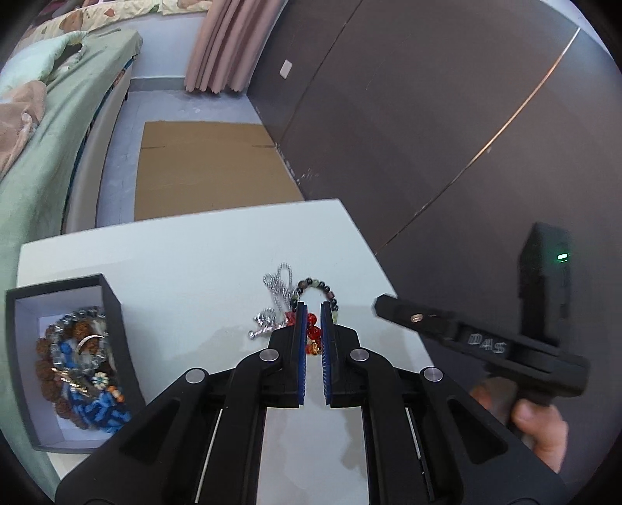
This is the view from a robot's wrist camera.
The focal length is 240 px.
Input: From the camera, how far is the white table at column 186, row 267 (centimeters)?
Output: 20.6 cm
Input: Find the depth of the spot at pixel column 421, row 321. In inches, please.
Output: 5.4 in
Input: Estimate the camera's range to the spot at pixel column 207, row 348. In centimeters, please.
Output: 17.7 cm
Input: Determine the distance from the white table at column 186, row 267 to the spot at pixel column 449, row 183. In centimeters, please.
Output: 60.6 cm
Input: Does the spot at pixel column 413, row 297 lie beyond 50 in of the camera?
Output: nope
